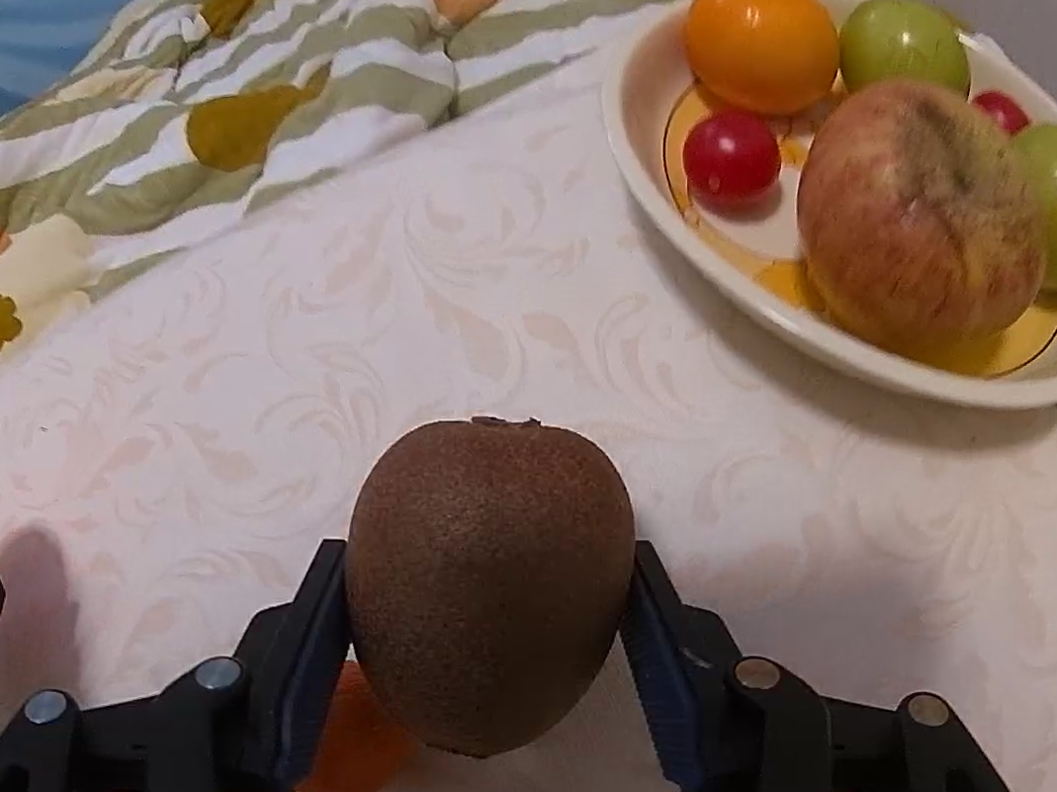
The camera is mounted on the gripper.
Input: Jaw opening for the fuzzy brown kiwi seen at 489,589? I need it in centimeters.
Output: 4.8 cm.
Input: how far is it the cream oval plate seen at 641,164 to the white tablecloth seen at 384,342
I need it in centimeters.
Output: 9.4 cm.
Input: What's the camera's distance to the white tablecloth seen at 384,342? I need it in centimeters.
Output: 18.7 cm.
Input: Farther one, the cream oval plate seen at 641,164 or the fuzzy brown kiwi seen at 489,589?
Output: The cream oval plate.
